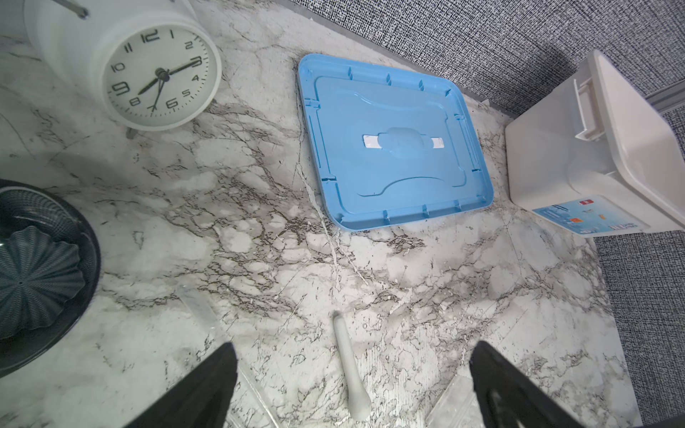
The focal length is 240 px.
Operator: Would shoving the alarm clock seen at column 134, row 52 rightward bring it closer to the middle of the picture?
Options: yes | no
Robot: yes
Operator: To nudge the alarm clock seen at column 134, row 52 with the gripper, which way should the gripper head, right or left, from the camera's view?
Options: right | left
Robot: left
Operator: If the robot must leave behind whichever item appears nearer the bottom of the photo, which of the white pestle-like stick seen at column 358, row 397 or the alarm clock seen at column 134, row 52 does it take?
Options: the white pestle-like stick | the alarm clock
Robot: the alarm clock
